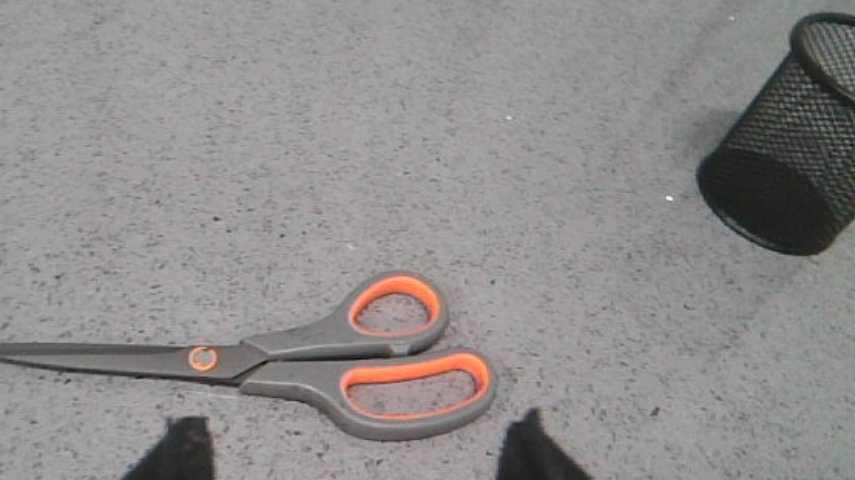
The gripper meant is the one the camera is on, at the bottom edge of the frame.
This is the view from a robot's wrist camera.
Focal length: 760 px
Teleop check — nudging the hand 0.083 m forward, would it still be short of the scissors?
Yes
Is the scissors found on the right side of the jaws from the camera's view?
No
